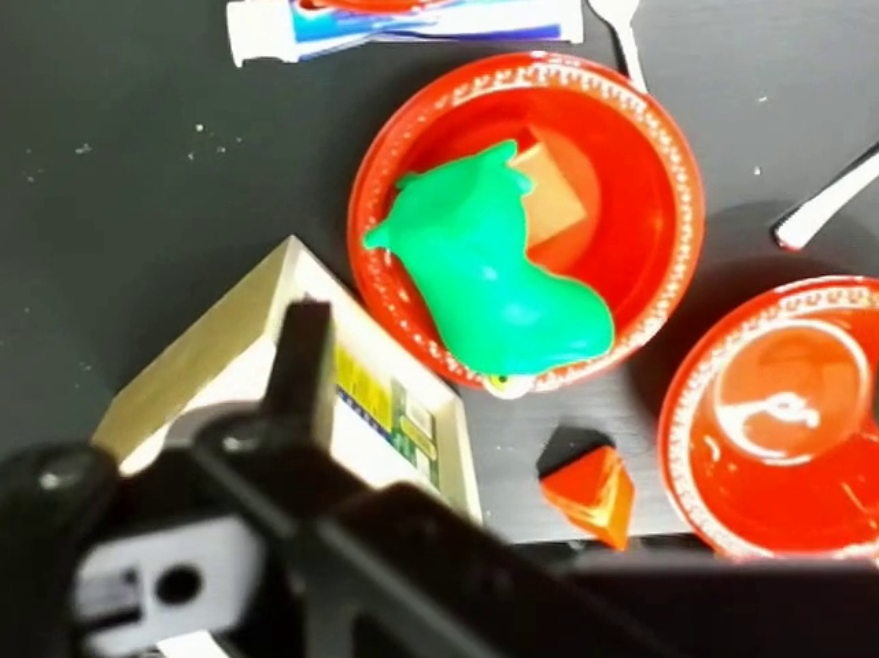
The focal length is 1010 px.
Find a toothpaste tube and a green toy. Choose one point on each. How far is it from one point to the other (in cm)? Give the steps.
Toothpaste tube: at (523, 8), depth ≈ 49.4 cm
Green toy: at (523, 320), depth ≈ 45.6 cm
Difference in the image plane ≈ 14.9 cm
Depth difference = 49.4 − 45.6 = 3.8 cm
Distance = √(difference in the image plane² + depth difference²) = √(14.9² + 3.8²) = 15.4 cm
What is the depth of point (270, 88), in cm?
51.4
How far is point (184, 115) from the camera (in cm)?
51.7
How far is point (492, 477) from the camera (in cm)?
59.2
